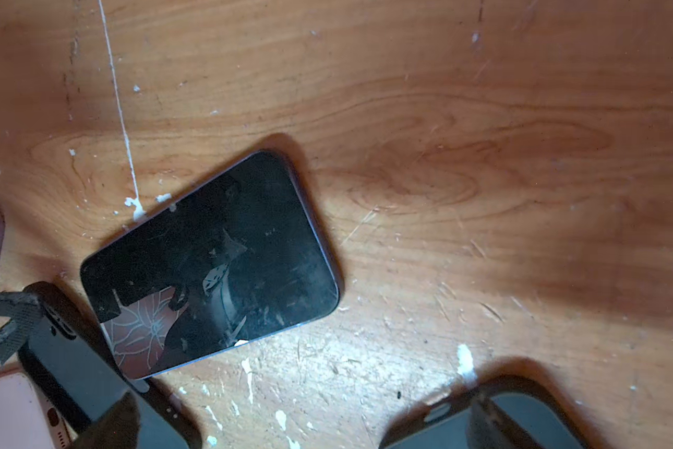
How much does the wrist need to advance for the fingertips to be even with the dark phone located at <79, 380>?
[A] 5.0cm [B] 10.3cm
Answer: B
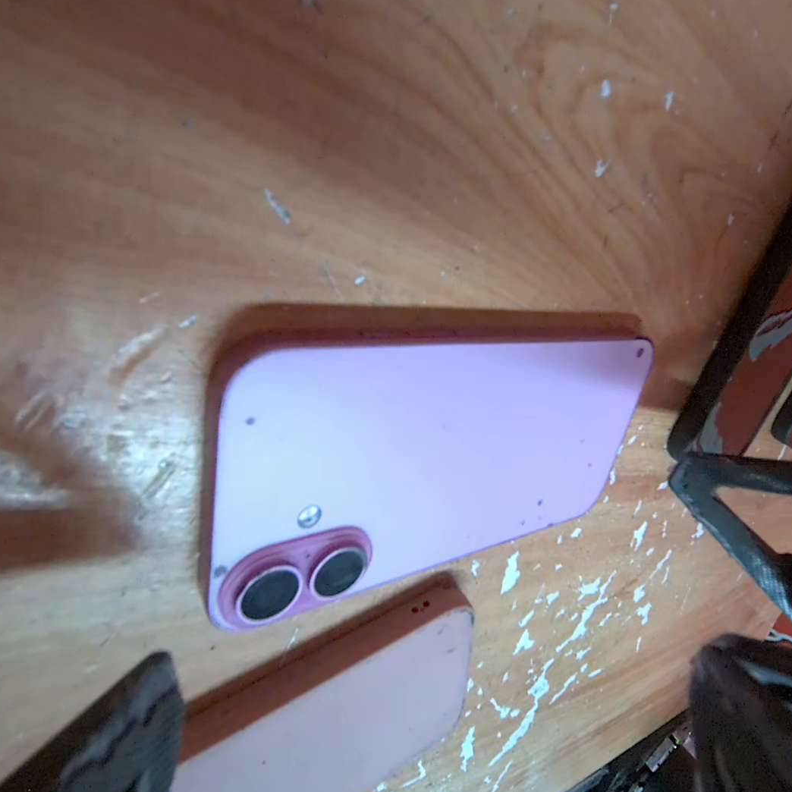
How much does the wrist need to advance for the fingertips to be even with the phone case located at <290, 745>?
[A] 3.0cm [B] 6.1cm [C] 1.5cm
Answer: A
